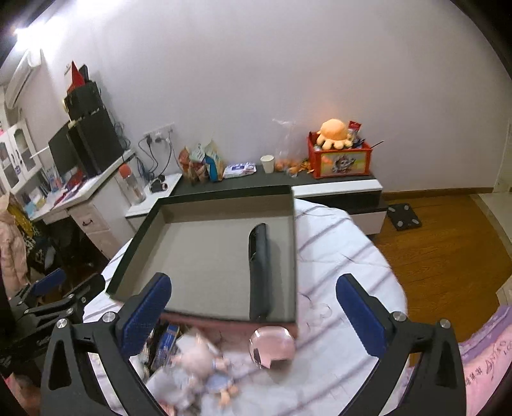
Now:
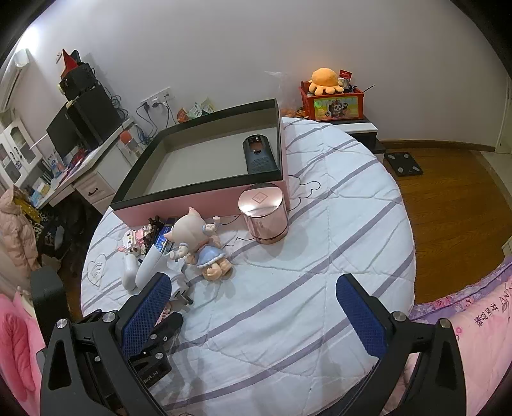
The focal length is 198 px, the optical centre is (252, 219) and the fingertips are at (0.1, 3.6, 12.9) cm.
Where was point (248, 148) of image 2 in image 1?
[255, 243]
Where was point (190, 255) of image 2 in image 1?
[197, 378]
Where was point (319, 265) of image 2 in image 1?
[319, 394]
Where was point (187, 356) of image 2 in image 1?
out of view
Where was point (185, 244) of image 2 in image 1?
[194, 373]
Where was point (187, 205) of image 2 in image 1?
[192, 322]
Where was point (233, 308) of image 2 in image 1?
out of view
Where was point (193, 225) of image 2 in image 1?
[202, 361]
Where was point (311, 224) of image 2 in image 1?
[317, 358]
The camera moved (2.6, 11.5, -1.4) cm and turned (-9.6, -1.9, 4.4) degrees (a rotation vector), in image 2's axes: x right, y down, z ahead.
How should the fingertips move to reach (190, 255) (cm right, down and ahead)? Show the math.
In image 1: (197, 378)
Lens distortion: too large to triangulate
Depth by eye ≈ 20.6 cm
Right of the camera ≈ -6.8 cm
Down from the camera ≈ 3.9 cm
Offset = (right, down, depth) - fingertips = (-6.8, 3.9, 20.6) - (0.1, 3.6, 12.9) = (-6.9, 0.3, 7.7) cm
Would closing now pinch that exact spot? no
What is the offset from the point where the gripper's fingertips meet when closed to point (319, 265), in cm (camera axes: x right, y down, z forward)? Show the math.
In image 1: (319, 394)
Lens distortion: too large to triangulate
Depth by eye ≈ 18.4 cm
Right of the camera ≈ 6.6 cm
Down from the camera ≈ 4.5 cm
Offset = (right, down, depth) - fingertips = (6.6, 4.5, 18.4) - (0.1, 3.6, 12.9) = (6.5, 0.9, 5.5) cm
Would closing now pinch that exact spot? no
